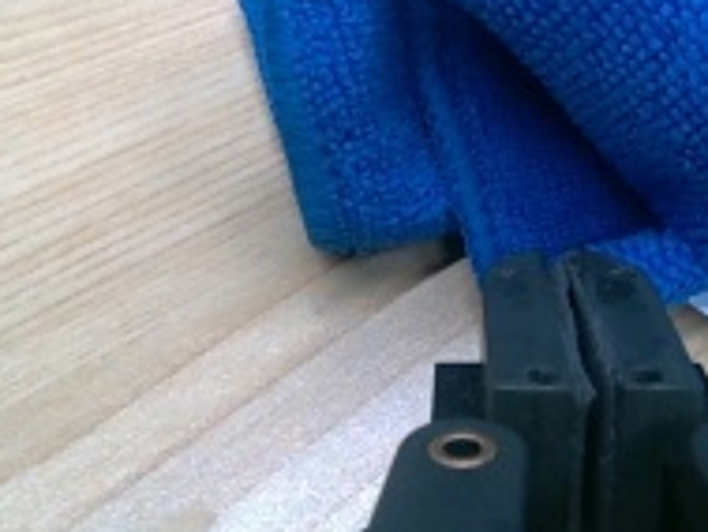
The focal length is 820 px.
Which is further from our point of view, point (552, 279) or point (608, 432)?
point (552, 279)

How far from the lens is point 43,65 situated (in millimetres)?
154

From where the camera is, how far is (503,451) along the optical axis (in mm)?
70

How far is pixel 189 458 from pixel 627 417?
64mm

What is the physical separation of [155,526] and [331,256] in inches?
1.84

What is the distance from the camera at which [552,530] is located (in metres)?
0.076

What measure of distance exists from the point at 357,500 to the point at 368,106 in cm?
5.6

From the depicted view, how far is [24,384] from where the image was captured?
0.123 meters

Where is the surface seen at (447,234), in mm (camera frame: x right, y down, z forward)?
(15, -5, 129)

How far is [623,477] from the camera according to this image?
0.075m

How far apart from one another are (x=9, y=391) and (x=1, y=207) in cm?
3.3

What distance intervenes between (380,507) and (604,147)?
0.249ft

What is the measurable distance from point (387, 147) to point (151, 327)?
0.044 metres

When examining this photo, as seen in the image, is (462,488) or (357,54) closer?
(462,488)

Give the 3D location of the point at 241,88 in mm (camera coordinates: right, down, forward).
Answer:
(-19, -32, 150)

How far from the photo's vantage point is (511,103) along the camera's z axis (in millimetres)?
126

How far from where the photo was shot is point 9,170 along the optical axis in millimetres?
143

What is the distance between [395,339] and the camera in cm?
12.3

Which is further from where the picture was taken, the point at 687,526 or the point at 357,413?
the point at 357,413

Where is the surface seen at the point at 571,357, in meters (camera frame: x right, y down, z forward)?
(0.022, 0.009, 0.080)

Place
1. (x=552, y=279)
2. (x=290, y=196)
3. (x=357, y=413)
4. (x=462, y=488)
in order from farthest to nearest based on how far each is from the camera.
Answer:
(x=290, y=196) → (x=357, y=413) → (x=552, y=279) → (x=462, y=488)

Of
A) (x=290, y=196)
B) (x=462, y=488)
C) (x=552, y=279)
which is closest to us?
(x=462, y=488)

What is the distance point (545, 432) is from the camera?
7.6 cm
